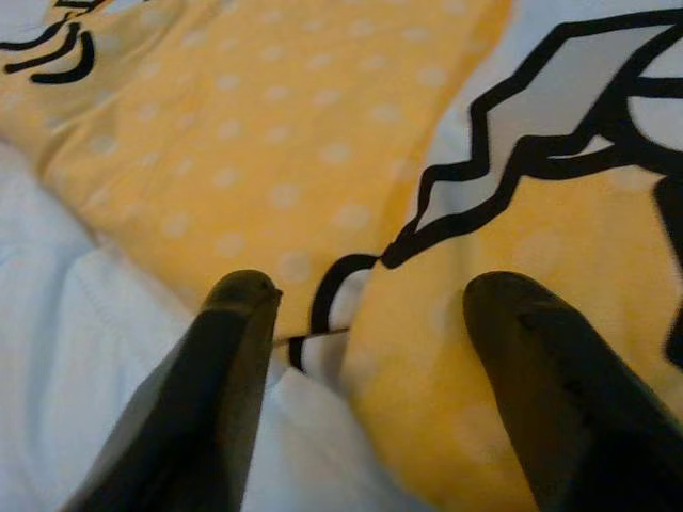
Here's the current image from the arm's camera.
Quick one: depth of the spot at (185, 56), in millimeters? 206 mm.
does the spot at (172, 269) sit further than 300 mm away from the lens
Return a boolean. False
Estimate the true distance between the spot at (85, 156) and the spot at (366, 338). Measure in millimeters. 162 mm.
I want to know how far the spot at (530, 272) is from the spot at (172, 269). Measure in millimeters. 117 mm.
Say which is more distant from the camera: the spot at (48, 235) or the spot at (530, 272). The spot at (48, 235).
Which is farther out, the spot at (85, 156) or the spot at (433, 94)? The spot at (85, 156).
